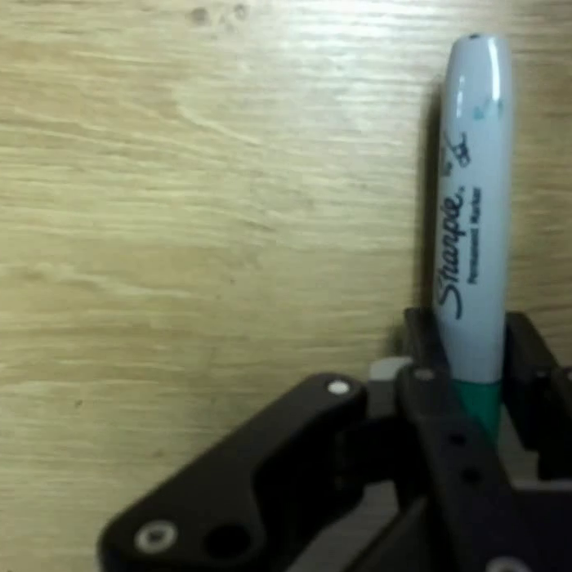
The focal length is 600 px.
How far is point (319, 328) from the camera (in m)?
0.187
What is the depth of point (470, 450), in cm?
9.5
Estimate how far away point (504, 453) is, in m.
0.202
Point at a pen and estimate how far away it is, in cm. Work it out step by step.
Position in the image: (473, 232)
Endpoints: (466, 382), (481, 35)
Size in the image = sqrt((481 - 466)^2 + (382 - 35)^2) = 347 px
Physical size: about 8.6 cm
Distance = focal length * physical size / size in the image = 600 * 8.6 / 347 = 14.9 cm
